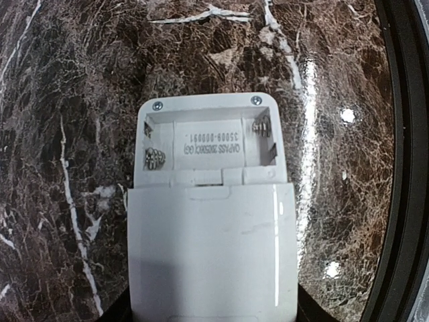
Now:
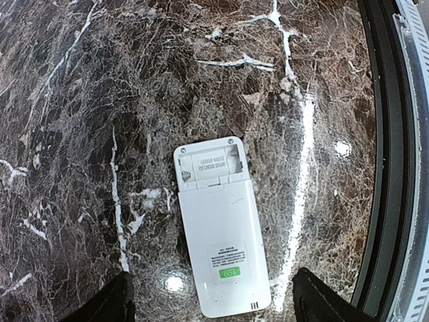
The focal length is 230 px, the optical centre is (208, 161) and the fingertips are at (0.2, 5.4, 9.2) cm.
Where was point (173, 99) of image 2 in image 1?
[124, 72]
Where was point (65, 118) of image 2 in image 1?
[17, 114]
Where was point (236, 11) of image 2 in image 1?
out of view
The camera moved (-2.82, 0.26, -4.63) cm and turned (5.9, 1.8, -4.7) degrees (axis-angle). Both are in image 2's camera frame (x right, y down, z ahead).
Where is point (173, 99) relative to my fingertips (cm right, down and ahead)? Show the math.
In image 1: (124, 72)
Lens distortion: too large to triangulate
Depth ~ 19.4 cm
Right of the camera ~ -3.0 cm
Down from the camera ~ -5.4 cm
Offset = (right, down, depth) - fingertips = (-3.0, -5.4, 19.4) - (0.2, 5.4, 9.2) = (-3.2, -10.8, 10.2) cm
Between the fingers? no
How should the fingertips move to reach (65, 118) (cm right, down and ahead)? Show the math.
In image 1: (17, 114)
Lens distortion: too large to triangulate
Depth ~ 19.8 cm
Right of the camera ~ -14.4 cm
Down from the camera ~ -4.4 cm
Offset = (right, down, depth) - fingertips = (-14.4, -4.4, 19.8) - (0.2, 5.4, 9.2) = (-14.6, -9.8, 10.6) cm
Between the fingers? no
